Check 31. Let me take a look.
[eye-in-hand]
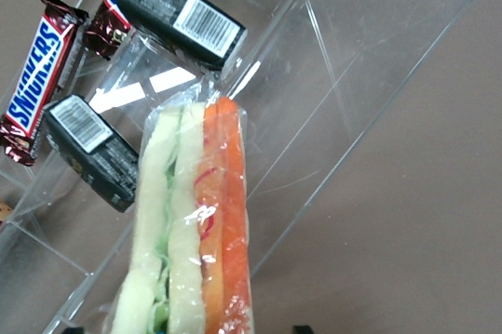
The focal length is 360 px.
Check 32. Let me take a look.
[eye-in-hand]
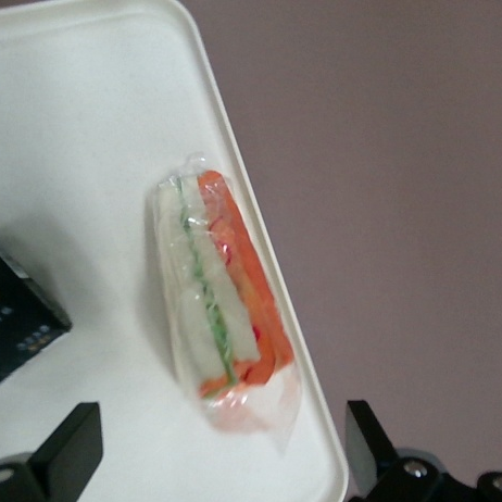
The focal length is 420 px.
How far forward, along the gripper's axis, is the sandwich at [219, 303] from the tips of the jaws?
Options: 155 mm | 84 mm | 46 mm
84 mm
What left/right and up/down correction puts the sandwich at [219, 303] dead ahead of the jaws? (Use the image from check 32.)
left: 10 mm, then up: 19 mm
